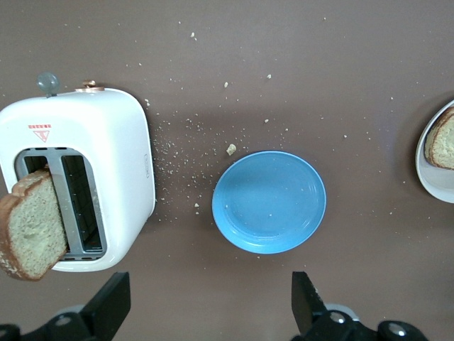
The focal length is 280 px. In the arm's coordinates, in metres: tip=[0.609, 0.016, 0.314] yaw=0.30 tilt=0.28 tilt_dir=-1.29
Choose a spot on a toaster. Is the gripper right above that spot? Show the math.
Toaster: pixel (87, 133)
Going straight down, the gripper lands at: (223, 141)
Gap right in the image ≈ -0.143 m
Gap up in the image ≈ 0.053 m
Image right, in the arm's axes = (cos(yaw), sin(yaw)) = (cos(0.30), sin(0.30)) = (0.955, 0.296)
Image up, in the arm's axes = (-sin(yaw), cos(yaw)) = (-0.296, 0.955)
Move = gap right × image right + gap up × image up = -0.143 × (0.955, 0.296) + 0.053 × (-0.296, 0.955) = (-0.152, 0.008) m
Target = tip + move = (0.609, 0.016) + (-0.152, 0.008) = (0.457, 0.024) m
Distance to move = √((-0.152)² + 0.008²) = 0.152 m
Lined up (within 0.02 m)? 0.152 ≥ 0.02, so no
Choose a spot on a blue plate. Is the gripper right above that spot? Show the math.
Blue plate: pixel (270, 195)
Going straight down, the gripper lands at: (223, 141)
Gap right in the image ≈ 0.081 m
Gap up in the image ≈ -0.097 m
Image right, in the arm's axes = (cos(yaw), sin(yaw)) = (cos(0.30), sin(0.30)) = (0.955, 0.296)
Image up, in the arm's axes = (-sin(yaw), cos(yaw)) = (-0.296, 0.955)
Move = gap right × image right + gap up × image up = 0.081 × (0.955, 0.296) + (-0.097) × (-0.296, 0.955) = (0.106, -0.069) m
Target = tip + move = (0.609, 0.016) + (0.106, -0.069) = (0.715, -0.053) m
Distance to move = √(0.106² + (-0.069)²) = 0.126 m
Lined up (within 0.02 m)? 0.126 ≥ 0.02, so no
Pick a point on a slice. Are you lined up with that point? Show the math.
Slice: pixel (32, 229)
Going straight down, the gripper lands at: (223, 141)
Gap right in the image ≈ -0.202 m
Gap up in the image ≈ -0.041 m
Image right, in the arm's axes = (cos(yaw), sin(yaw)) = (cos(0.30), sin(0.30)) = (0.955, 0.296)
Image up, in the arm's axes = (-sin(yaw), cos(yaw)) = (-0.296, 0.955)
Move = gap right × image right + gap up × image up = -0.202 × (0.955, 0.296) + (-0.041) × (-0.296, 0.955) = (-0.181, -0.099) m
Target = tip + move = (0.609, 0.016) + (-0.181, -0.099) = (0.428, -0.083) m
Distance to move = √((-0.181)² + (-0.099)²) = 0.206 m
Lined up (within 0.02 m)? 0.206 ≥ 0.02, so no
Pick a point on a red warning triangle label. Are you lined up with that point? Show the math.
Red warning triangle label: pixel (43, 134)
Going straight down, the gripper lands at: (223, 141)
Gap right in the image ≈ -0.189 m
Gap up in the image ≈ 0.053 m
Image right, in the arm's axes = (cos(yaw), sin(yaw)) = (cos(0.30), sin(0.30)) = (0.955, 0.296)
Image up, in the arm's axes = (-sin(yaw), cos(yaw)) = (-0.296, 0.955)
Move = gap right × image right + gap up × image up = -0.189 × (0.955, 0.296) + 0.053 × (-0.296, 0.955) = (-0.196, -0.005) m
Target = tip + move = (0.609, 0.016) + (-0.196, -0.005) = (0.413, 0.011) m
Distance to move = √((-0.196)² + (-0.005)²) = 0.196 m
Lined up (within 0.02 m)? 0.196 ≥ 0.02, so no
